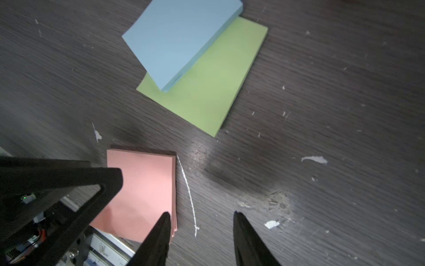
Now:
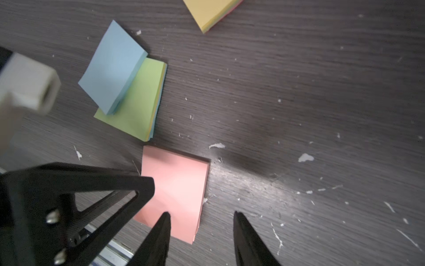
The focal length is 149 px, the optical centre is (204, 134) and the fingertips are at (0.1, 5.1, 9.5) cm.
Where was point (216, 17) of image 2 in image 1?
out of view
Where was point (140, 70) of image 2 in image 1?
[223, 36]
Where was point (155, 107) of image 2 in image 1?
[237, 92]
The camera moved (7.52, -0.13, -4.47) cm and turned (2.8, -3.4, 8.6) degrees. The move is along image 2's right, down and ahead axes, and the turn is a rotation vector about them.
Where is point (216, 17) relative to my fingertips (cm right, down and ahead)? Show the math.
Same point in image 1: out of view, so can't triangulate
Estimated depth ≈ 11.7 cm
Right of the camera ≈ 1.0 cm
Down from the camera ≈ -8.6 cm
Offset = (right, down, depth) - fingertips = (1.0, -8.6, 11.7) - (0.1, 5.1, 9.5) = (0.9, -13.7, 2.2) cm
Between the fingers? no
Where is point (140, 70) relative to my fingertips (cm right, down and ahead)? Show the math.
Same point in image 1: (223, 36)
Lens distortion: small
With the camera's turn undone = (223, 36) rotated by (-2.8, 3.4, -8.6) degrees = (217, 43)
Parallax in x = 217 - 140 = 77 px
Pixels from centre = 217 - 204 = 13 px
Depth = (focal length × move right - pixels from centre × move ahead) / parallax = (149 × 7.52 - 13 × (-4.47)) / 77 = (1120.48 - (-58.11)) / 77 = 1178.59 / 77 = 15.3 cm
Right of the camera ≈ -6.6 cm
Down from the camera ≈ -6.1 cm
Offset = (right, down, depth) - fingertips = (-6.6, -6.1, 15.3) - (0.1, 5.1, 9.5) = (-6.7, -11.2, 5.8) cm
Between the fingers? no
